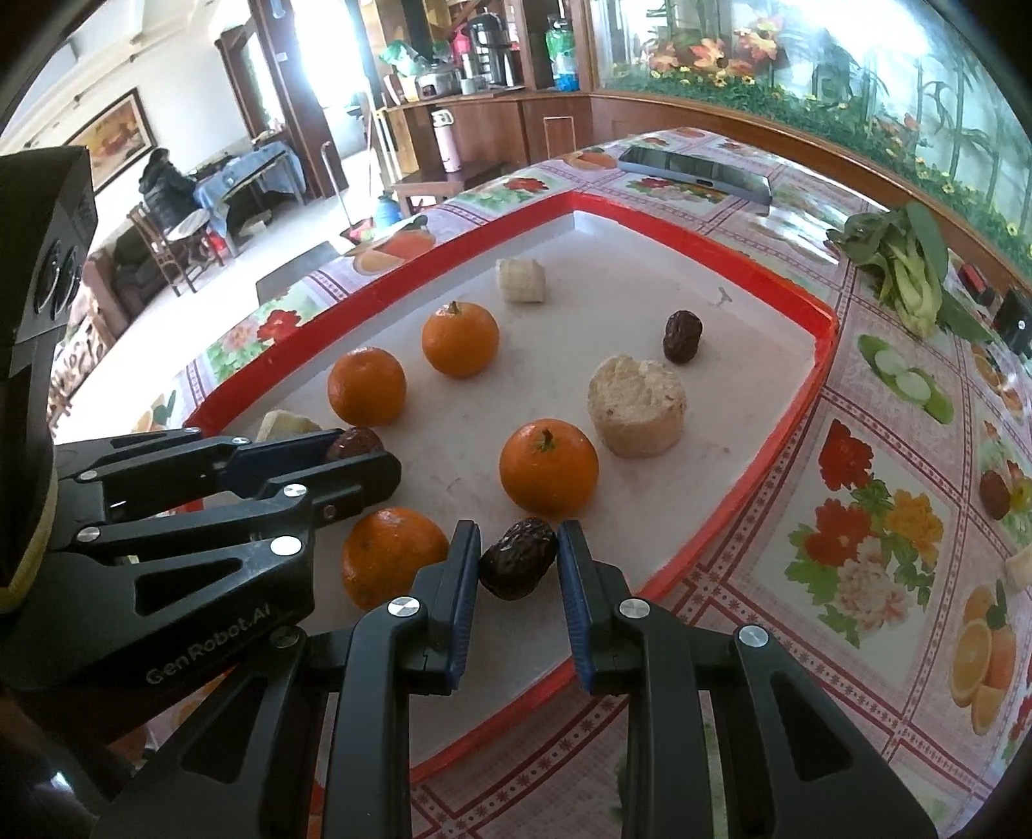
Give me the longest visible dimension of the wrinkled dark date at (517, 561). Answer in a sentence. I'd put the wrinkled dark date at (517, 561) at 1.1 inches.
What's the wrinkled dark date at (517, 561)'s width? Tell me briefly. Roughly 0.7 inches.
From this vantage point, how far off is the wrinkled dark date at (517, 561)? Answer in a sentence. It's 4.3 inches away.
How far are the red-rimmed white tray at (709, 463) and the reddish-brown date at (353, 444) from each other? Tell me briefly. Roughly 5.4 inches.
